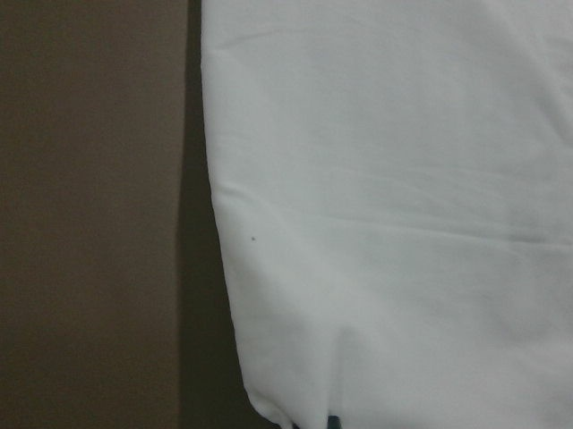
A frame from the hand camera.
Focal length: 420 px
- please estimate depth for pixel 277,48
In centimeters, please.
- About 24.5cm from the camera.
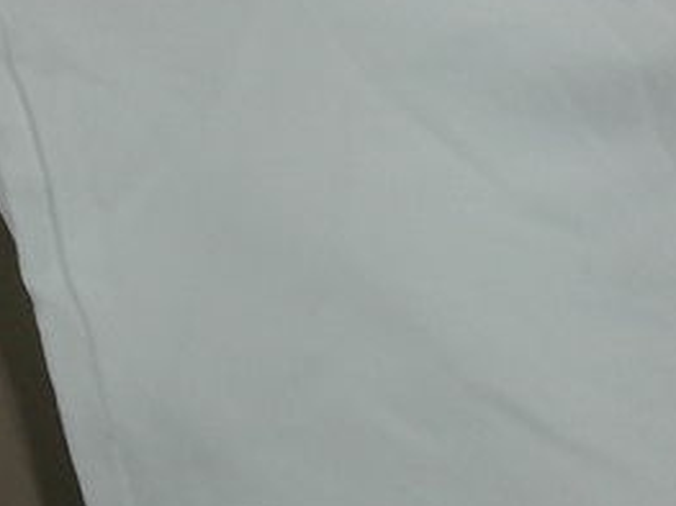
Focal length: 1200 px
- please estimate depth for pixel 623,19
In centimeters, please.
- About 29.5cm from the camera.
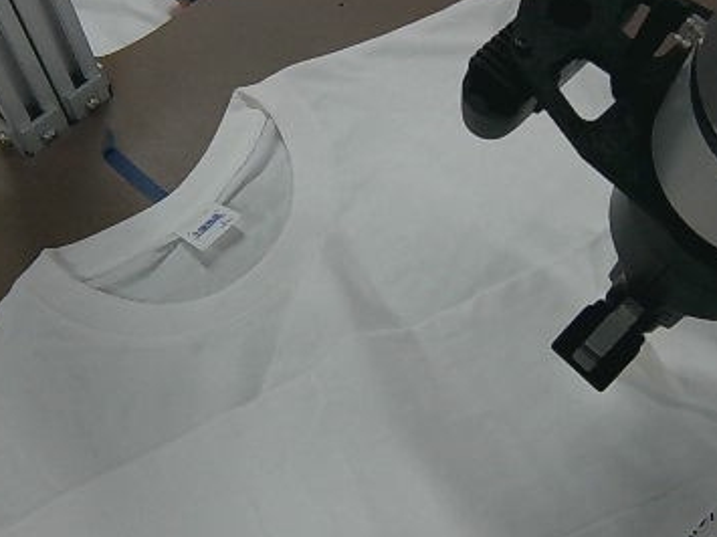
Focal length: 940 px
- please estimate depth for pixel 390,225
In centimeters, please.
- About 54.0cm from the camera.
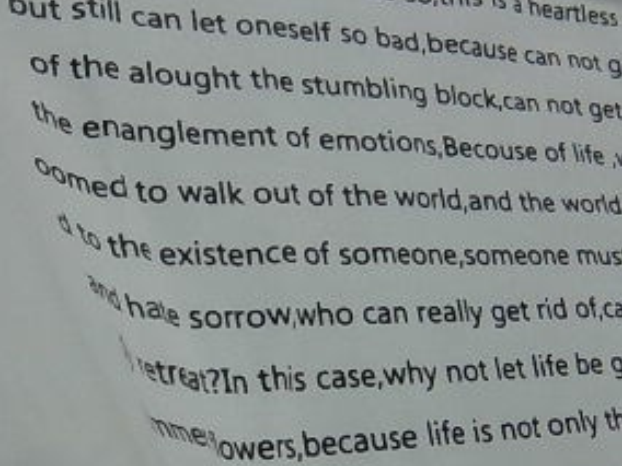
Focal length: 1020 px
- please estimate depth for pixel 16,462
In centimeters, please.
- About 22.2cm from the camera.
